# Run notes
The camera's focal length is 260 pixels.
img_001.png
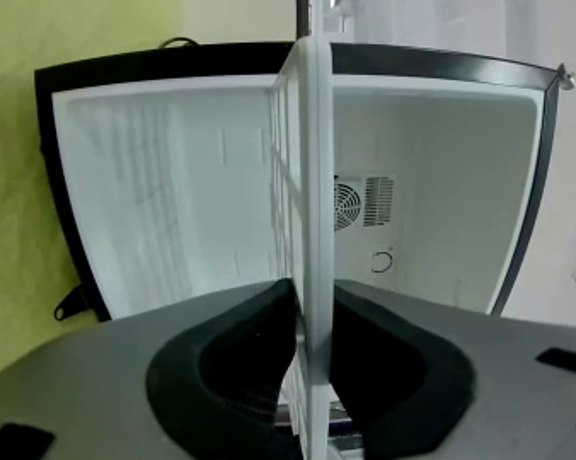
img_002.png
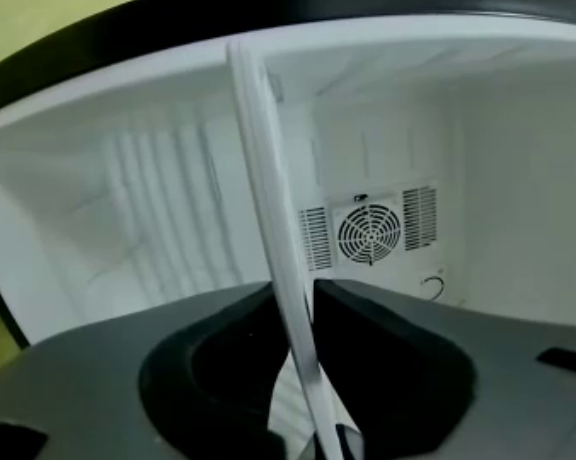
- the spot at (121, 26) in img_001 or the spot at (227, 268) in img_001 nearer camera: the spot at (121, 26) in img_001
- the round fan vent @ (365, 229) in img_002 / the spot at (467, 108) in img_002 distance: 7.9 inches
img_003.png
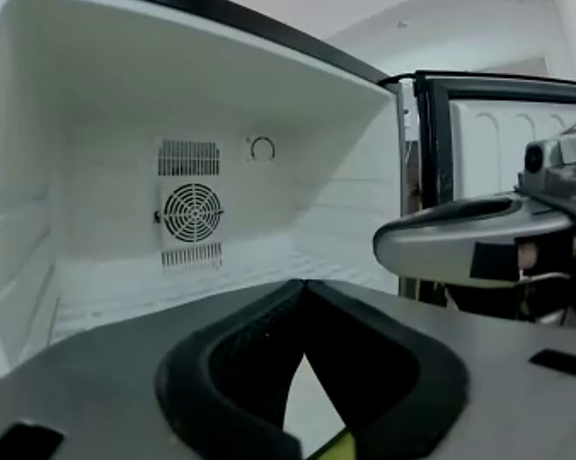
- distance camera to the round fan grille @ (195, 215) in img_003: 14.3 inches
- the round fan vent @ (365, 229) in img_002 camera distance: 12.8 inches
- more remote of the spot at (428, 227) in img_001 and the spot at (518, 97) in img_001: the spot at (428, 227) in img_001
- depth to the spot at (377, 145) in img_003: 12.2 inches
